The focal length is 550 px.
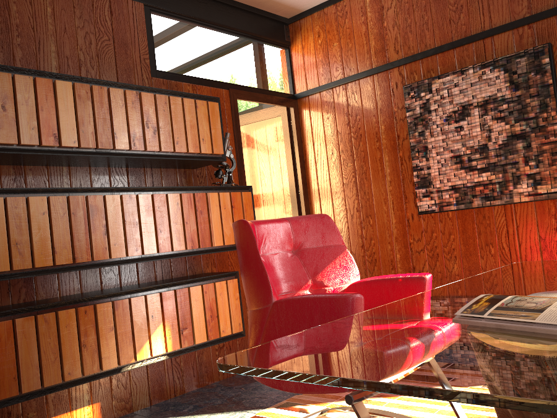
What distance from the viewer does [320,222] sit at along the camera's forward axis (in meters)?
2.52

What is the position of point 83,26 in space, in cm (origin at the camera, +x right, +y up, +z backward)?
(-108, 101, -302)

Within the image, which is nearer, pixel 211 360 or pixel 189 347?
pixel 189 347

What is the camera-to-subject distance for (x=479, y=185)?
3.39 meters

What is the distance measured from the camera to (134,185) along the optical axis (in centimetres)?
315

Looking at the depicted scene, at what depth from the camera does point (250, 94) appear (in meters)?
3.97

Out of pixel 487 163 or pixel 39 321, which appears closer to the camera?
pixel 39 321

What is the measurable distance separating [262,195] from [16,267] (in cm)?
246

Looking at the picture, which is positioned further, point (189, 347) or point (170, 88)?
point (170, 88)

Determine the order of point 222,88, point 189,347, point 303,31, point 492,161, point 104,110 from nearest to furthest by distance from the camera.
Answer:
1. point 104,110
2. point 189,347
3. point 492,161
4. point 222,88
5. point 303,31

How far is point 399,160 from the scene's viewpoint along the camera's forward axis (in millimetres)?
3814

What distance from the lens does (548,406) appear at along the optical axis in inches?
27.1

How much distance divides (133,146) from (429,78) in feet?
6.44

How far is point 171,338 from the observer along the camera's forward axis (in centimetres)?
284

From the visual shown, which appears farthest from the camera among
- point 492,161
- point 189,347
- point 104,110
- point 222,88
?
point 222,88

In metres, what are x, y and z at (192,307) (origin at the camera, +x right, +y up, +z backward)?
(-0.47, -0.53, -2.96)

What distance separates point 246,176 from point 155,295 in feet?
6.50

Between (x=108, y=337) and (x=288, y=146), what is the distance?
90.3 inches

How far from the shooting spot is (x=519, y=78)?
10.5 feet

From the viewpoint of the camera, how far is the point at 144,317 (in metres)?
2.73

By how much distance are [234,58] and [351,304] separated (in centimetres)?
260

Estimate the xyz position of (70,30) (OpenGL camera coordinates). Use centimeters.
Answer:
(-113, 97, -296)

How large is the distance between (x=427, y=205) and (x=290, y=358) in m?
2.73
